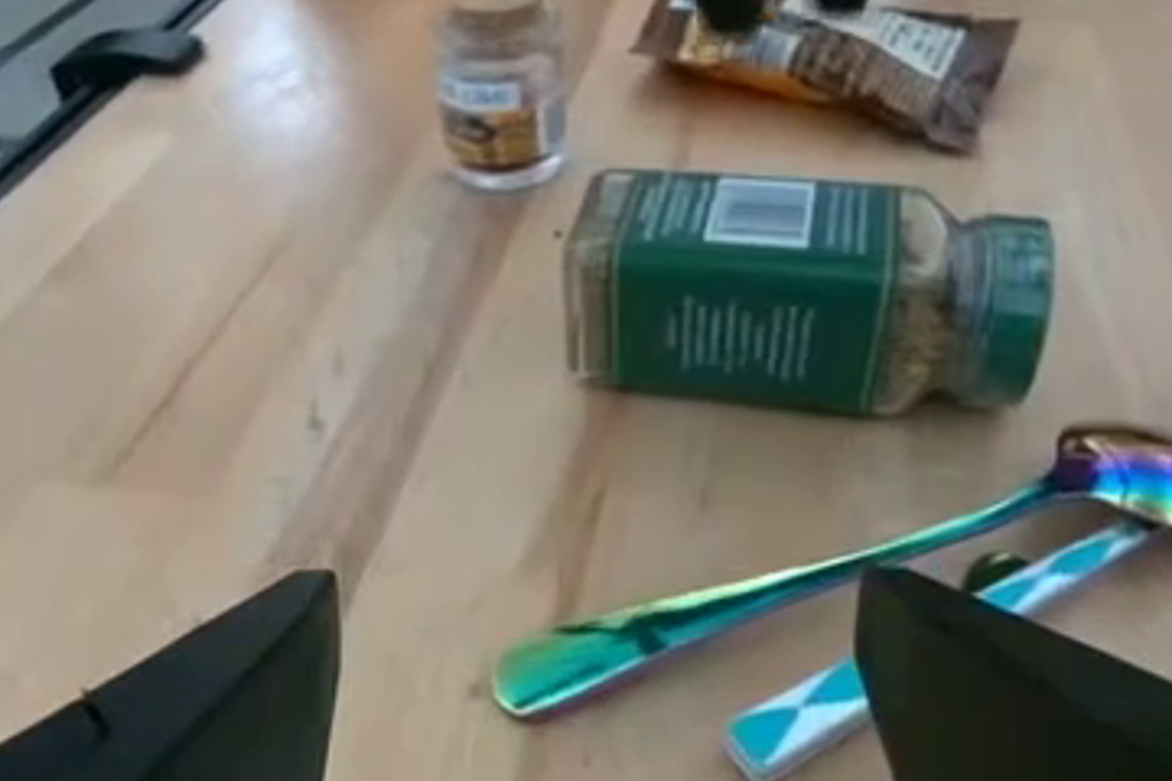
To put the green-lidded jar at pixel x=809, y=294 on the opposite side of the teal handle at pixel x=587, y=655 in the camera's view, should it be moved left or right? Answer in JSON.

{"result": "left"}

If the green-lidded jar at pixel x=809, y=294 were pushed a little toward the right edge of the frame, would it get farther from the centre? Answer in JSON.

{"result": "yes"}

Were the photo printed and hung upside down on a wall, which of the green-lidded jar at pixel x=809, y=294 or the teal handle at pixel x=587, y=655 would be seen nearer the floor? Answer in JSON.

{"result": "the green-lidded jar"}

